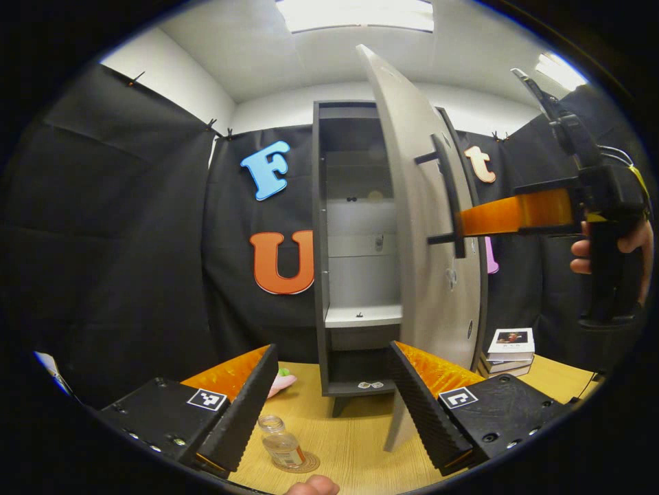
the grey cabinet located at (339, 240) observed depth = 69 cm
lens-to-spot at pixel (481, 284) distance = 40 cm
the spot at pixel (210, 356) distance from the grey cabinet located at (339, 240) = 83 cm
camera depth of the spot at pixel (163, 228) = 69 cm
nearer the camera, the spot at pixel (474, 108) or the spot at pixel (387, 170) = The spot at pixel (387, 170)
